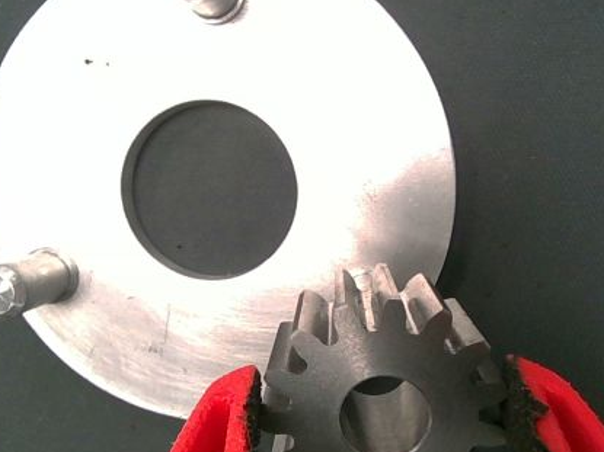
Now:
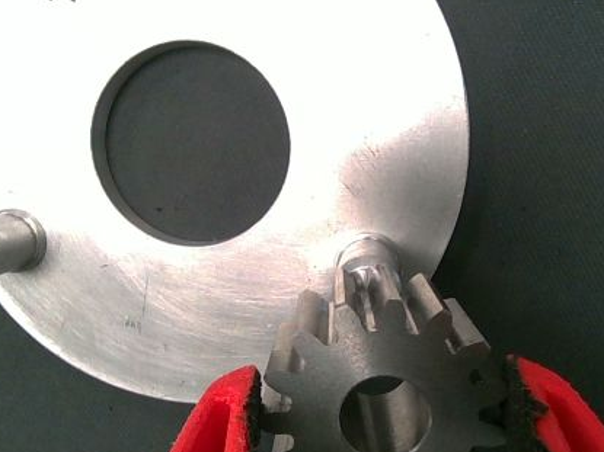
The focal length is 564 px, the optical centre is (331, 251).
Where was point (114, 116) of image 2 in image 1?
[140, 165]
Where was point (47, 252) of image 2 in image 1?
[79, 285]
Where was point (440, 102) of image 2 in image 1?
[429, 153]
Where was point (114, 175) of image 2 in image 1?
[140, 216]
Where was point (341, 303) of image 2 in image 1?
on the gripper
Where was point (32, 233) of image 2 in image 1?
[66, 268]
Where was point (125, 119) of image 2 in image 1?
[150, 167]
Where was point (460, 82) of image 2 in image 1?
[447, 134]
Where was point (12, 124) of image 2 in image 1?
[50, 172]
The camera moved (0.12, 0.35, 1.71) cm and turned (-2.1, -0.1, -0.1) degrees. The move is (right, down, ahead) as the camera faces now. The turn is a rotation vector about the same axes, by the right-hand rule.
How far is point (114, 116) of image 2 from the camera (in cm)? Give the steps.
Same point in image 1: (140, 165)
Lens distortion: small
Without the rotation = (140, 165) rotated by (2.1, 0.1, 0.1) degrees = (140, 143)
Shift in y = 143 - 116 = 27 px
Pixels from centre = 143 - 251 = -108 px
Depth = (focal length * move down - pixels from centre * move ahead) / shift = (564 * 0.35 - (-108) * 1.71) / 27 = (197.4 - (-184.68)) / 27 = 382.08 / 27 = 14.2 cm
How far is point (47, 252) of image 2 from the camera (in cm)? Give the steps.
Same point in image 1: (79, 285)
Lens distortion: small
Without the rotation = (79, 285) rotated by (2.1, 0.1, 0.1) degrees = (81, 264)
Shift in x = 81 - 47 = 34 px
Pixels from centre = 81 - 331 = -250 px
Depth = (focal length * move right - pixels from centre * move ahead) / shift = (564 * 0.12 - (-250) * 1.71) / 34 = (67.68 - (-427.5)) / 34 = 495.18 / 34 = 14.6 cm
